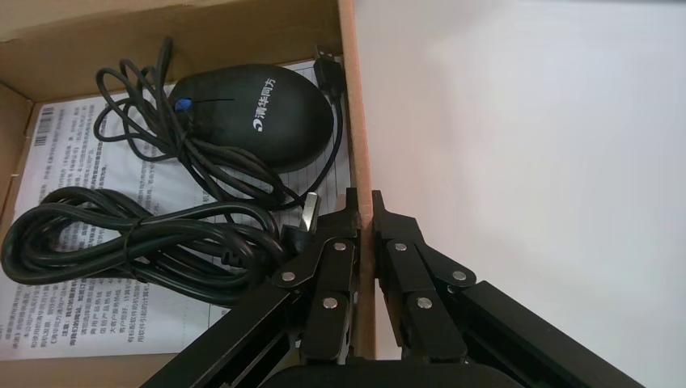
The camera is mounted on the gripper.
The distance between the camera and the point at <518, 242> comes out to 8.2 inches.
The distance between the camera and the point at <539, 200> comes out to 8.5 inches.
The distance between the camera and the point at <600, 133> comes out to 8.7 inches.
